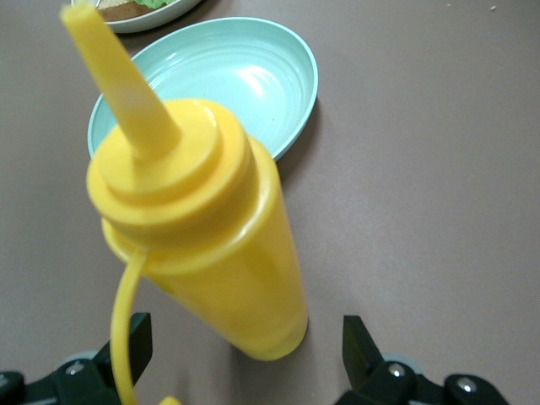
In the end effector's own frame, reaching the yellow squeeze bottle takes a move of 1.0 centimetres to the left, 7.3 centimetres up and 8.0 centimetres back.
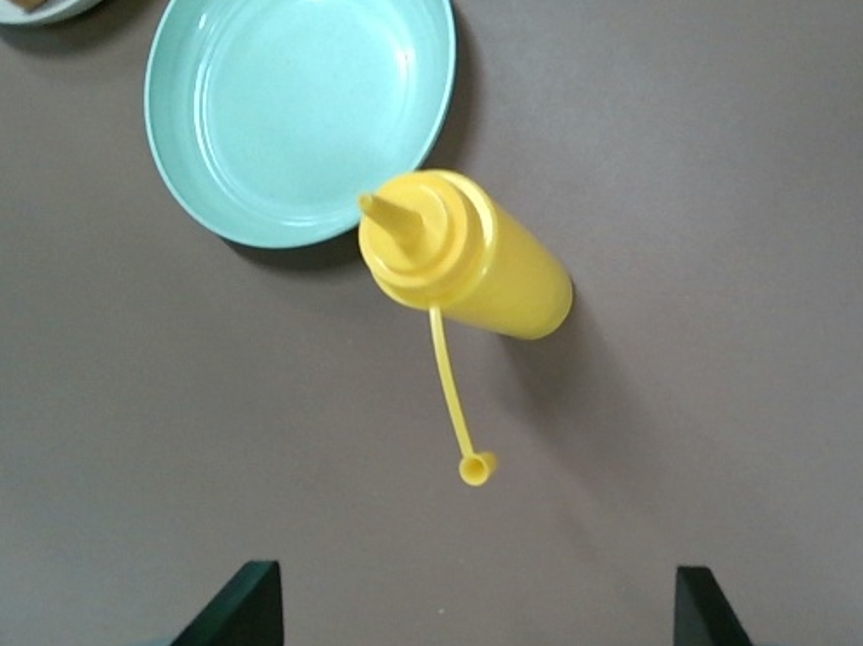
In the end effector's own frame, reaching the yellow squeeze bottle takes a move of 1.6 centimetres to the left, 8.2 centimetres up and 5.6 centimetres forward.
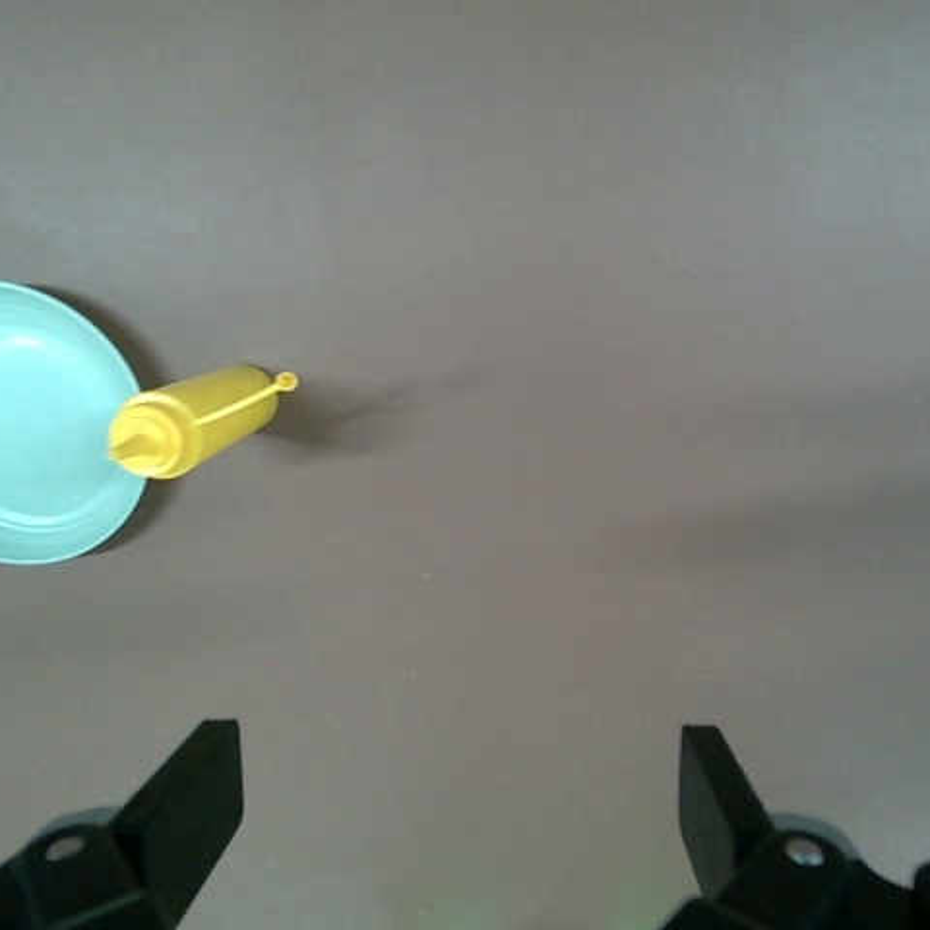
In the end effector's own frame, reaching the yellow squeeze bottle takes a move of 16.2 centimetres to the left, 5.6 centimetres up and 23.0 centimetres forward.
